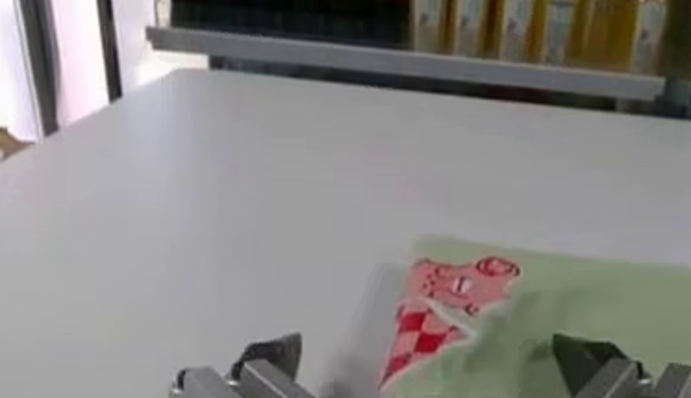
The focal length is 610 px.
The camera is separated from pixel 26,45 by 190.4 centimeters.
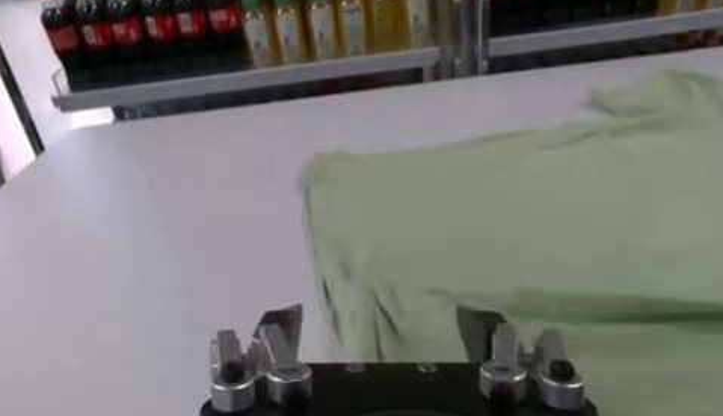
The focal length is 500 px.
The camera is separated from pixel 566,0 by 112.1 centimeters.
